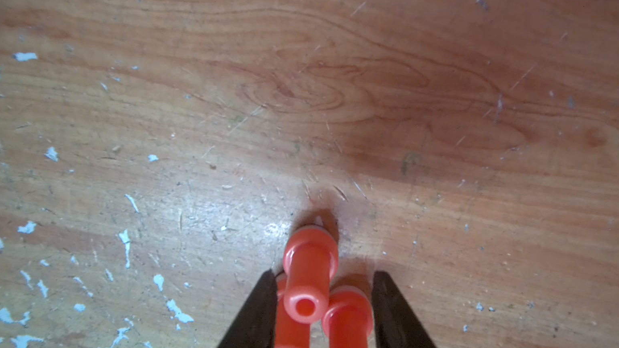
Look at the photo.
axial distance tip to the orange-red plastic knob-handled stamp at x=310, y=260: 1.9 centimeters.
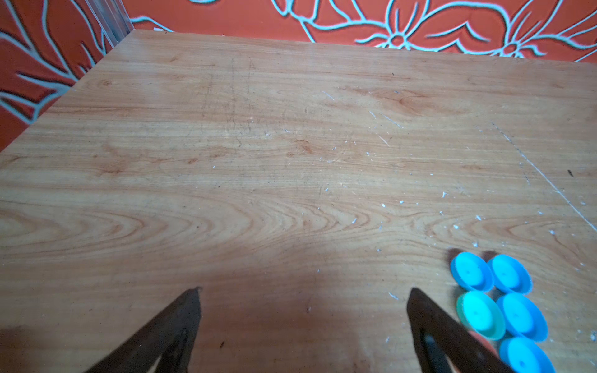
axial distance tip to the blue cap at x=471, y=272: 4.9 centimeters.
